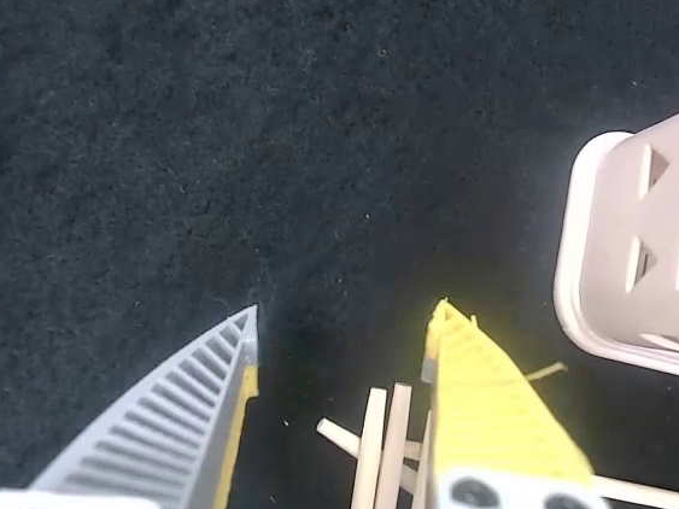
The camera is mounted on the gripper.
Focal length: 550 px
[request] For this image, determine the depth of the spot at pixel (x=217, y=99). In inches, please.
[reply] 5.9
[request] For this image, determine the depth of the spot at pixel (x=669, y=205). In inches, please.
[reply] 5.2
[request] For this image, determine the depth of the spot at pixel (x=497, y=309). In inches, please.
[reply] 6.5
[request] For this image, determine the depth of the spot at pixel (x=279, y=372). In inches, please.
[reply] 5.8
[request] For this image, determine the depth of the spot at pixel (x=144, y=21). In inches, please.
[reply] 5.8
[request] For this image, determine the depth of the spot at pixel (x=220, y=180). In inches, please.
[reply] 5.9
